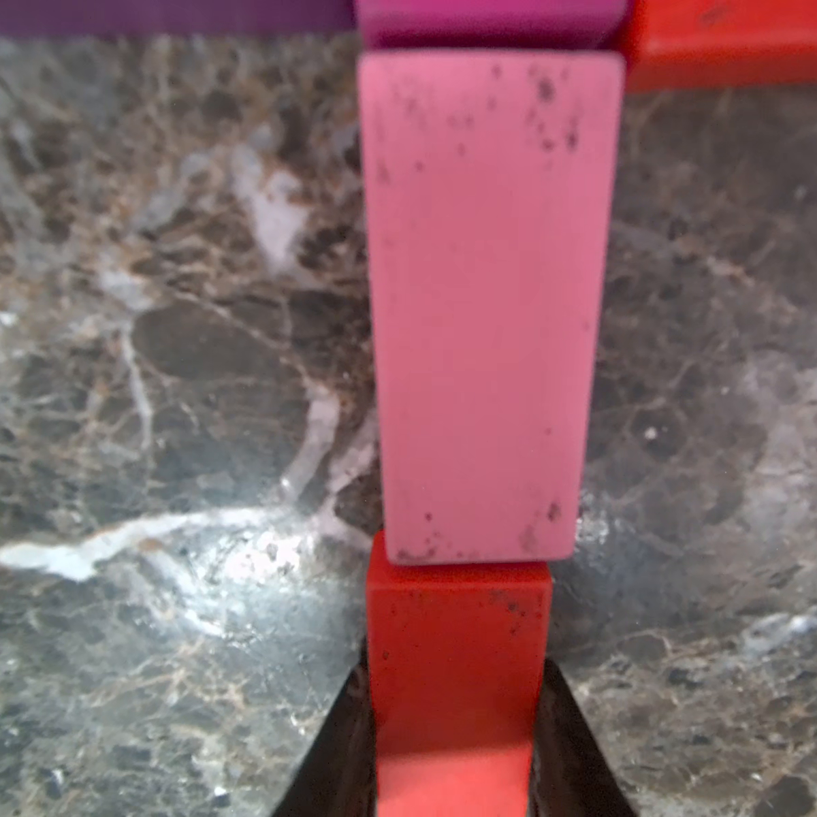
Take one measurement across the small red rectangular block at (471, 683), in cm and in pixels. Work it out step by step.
Real span ≈ 2.9 cm
Edge pixels: (370, 673), (538, 691)
Span in pixels = sqrt((538 - 370)^2 + (691 - 673)^2) = 169 px
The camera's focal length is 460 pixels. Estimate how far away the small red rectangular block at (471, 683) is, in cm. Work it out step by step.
Distance = focal length * real span / span in pixels = 460 * 2.9 / 169 = 7.9 cm
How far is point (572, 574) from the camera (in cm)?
9.0
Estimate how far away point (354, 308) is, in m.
0.071
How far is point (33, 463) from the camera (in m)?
0.078
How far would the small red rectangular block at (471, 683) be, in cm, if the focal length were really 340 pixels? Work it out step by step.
Distance = focal length * real span / span in pixels = 340 * 2.9 / 169 = 5.8 cm
